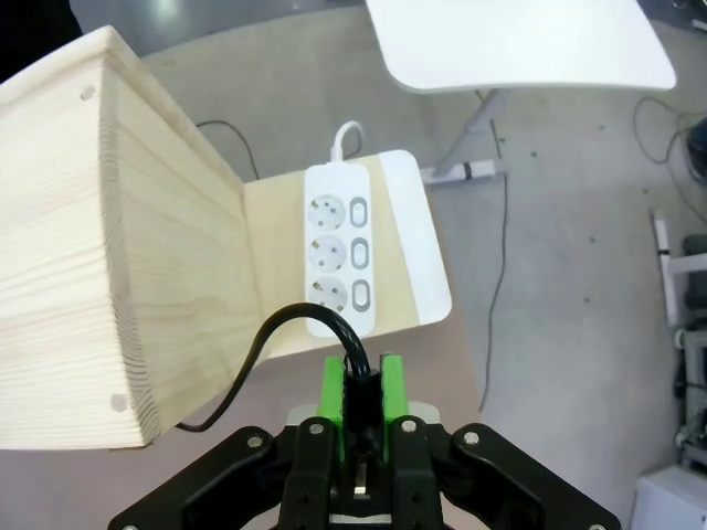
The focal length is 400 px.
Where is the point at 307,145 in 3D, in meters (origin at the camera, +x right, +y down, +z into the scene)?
(-0.171, -0.473, 1.425)

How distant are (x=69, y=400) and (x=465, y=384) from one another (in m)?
0.44

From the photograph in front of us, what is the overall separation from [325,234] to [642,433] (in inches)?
71.67

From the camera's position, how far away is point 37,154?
0.468ft

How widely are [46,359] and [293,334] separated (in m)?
0.30

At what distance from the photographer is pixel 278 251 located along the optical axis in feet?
1.42

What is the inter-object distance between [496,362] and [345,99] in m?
1.14

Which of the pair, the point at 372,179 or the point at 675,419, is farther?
the point at 675,419

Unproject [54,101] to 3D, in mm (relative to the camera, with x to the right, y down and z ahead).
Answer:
(-148, -85, 145)

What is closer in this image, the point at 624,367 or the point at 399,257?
the point at 399,257

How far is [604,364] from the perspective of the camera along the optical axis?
139.1cm

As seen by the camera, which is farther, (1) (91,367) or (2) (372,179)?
(2) (372,179)

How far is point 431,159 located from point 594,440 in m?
1.33

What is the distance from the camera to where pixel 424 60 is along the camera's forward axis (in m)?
0.52

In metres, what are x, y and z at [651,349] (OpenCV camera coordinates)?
(1.311, 0.337, 1.403)

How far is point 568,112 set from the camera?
146.9 centimetres

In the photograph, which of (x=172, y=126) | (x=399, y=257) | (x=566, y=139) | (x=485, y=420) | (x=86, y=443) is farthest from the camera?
(x=566, y=139)

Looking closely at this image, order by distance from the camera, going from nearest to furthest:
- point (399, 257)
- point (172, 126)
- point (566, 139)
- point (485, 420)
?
point (172, 126)
point (399, 257)
point (485, 420)
point (566, 139)

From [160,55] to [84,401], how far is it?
1810 millimetres

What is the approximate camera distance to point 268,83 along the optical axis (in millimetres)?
1441

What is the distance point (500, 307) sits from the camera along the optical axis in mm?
1398

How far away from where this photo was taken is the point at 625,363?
139.4 centimetres

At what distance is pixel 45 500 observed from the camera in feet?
1.46
